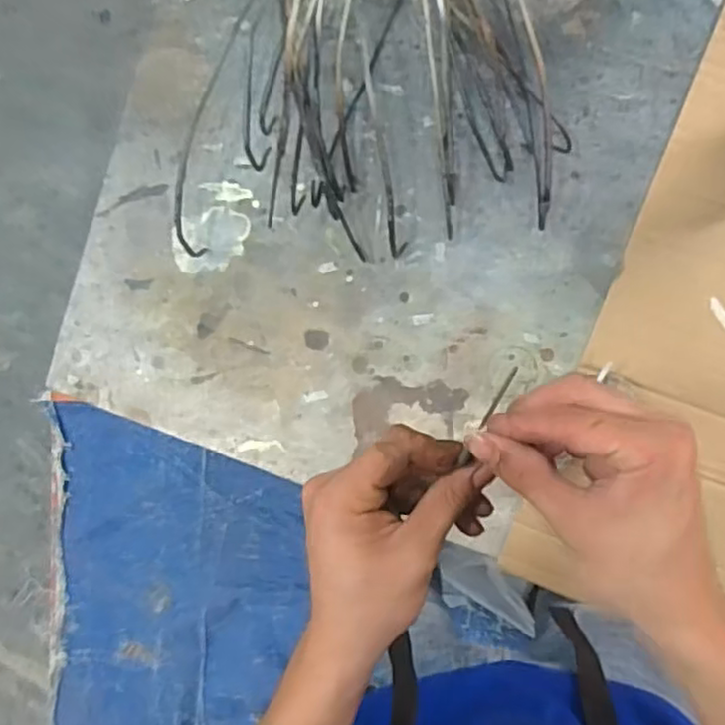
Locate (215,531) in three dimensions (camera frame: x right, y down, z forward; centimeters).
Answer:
(-32.3, 37.4, 151.0)

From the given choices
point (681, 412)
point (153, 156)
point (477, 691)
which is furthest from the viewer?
point (153, 156)

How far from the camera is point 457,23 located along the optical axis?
0.816 meters

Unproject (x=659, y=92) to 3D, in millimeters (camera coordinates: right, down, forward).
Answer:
(345, -309, 841)

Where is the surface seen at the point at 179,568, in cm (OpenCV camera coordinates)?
(-40.2, 45.5, 150.7)

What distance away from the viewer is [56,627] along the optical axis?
1.531m

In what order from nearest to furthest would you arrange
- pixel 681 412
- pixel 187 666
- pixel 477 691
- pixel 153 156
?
pixel 477 691 < pixel 681 412 < pixel 153 156 < pixel 187 666

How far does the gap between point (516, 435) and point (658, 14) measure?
0.723m

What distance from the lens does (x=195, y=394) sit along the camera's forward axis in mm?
928

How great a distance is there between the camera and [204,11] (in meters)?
0.914

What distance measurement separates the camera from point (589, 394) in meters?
0.332

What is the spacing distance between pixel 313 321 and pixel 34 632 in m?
1.137

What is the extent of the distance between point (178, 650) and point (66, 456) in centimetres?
49.3

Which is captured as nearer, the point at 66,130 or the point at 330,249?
the point at 330,249

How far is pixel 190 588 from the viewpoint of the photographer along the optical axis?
4.967 ft

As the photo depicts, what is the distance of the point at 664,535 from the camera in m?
0.302

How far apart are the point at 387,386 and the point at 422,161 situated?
0.914ft

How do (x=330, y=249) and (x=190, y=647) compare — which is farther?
(x=190, y=647)

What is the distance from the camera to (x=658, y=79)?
843 mm

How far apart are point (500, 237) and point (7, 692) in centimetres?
152.0

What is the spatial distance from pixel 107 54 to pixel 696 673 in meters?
1.571

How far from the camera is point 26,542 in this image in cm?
155.3

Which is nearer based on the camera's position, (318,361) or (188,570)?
(318,361)
